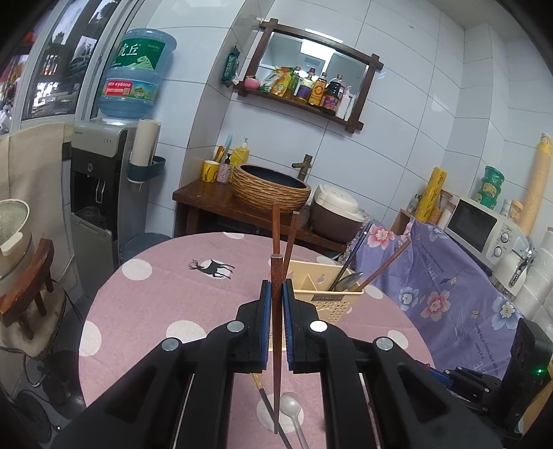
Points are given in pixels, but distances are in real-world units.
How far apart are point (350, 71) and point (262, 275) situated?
128.2cm

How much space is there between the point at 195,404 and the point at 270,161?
1.27 metres

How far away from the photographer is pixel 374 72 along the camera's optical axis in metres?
0.92

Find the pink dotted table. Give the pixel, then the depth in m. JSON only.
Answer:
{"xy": [156, 297], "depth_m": 0.344}

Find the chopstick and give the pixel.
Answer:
(277, 345)

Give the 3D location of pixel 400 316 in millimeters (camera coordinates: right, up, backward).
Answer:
(377, -257, -532)

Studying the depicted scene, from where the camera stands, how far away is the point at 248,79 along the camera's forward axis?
3.083ft

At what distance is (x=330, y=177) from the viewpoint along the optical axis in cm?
125.2

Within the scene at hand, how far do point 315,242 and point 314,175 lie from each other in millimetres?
531

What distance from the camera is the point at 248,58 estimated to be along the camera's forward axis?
3.094ft

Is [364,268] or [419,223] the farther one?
[419,223]

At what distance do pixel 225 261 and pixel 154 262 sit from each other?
0.597 ft

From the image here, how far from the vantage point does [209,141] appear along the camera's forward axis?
1056 mm

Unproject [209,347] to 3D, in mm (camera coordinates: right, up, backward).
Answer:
(-24, -42, -66)

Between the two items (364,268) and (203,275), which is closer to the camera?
(203,275)

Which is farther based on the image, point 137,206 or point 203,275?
point 137,206

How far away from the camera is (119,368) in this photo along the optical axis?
0.632 ft

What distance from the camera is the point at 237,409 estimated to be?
0.21m

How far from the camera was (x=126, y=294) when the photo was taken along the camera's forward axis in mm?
317

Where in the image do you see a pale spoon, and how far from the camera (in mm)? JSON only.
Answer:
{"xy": [292, 411], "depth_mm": 232}
